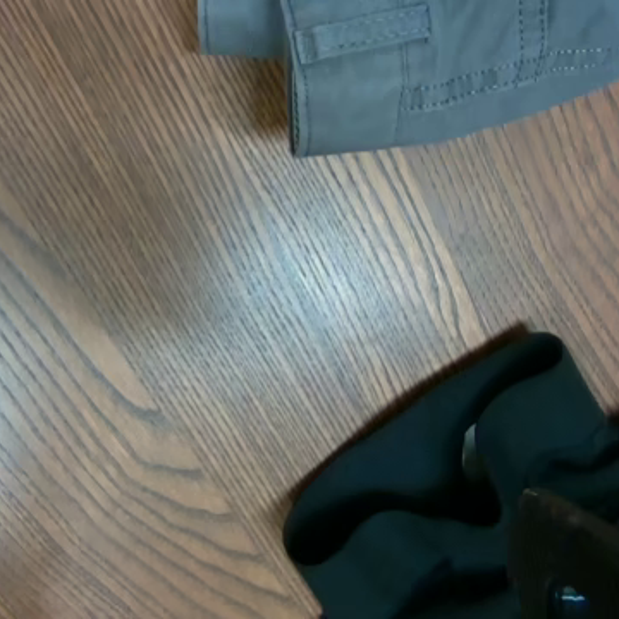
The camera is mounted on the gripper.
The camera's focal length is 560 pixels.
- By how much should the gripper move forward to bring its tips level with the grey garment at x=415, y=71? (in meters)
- It's 0.14 meters.
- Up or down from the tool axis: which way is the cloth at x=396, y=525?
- In gripper coordinates, the vertical direction toward the cloth at x=396, y=525 is down.
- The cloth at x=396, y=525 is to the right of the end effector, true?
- yes
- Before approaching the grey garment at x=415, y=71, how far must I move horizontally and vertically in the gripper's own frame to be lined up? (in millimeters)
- Move the gripper 57 millimeters to the right and 62 millimeters up.
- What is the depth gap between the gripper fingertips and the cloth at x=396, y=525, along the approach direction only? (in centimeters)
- Close to 13 centimeters.
